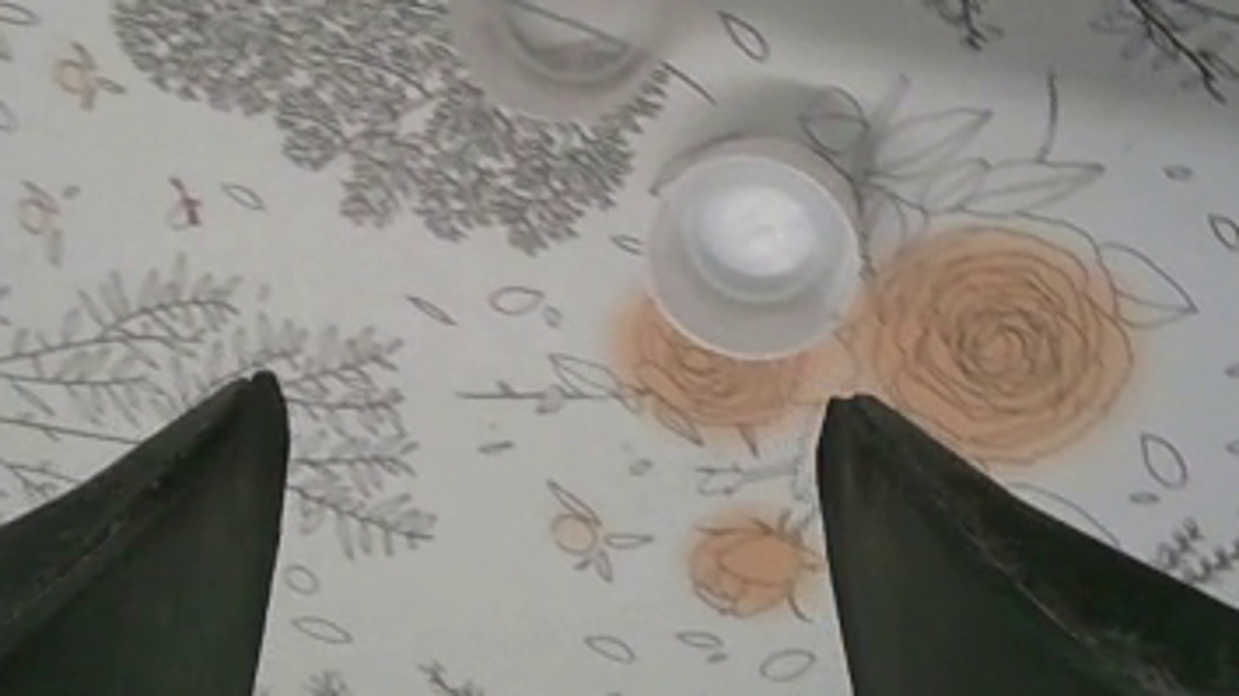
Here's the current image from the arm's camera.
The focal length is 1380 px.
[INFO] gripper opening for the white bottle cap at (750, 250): 3 cm.
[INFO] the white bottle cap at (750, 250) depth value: 20 cm.
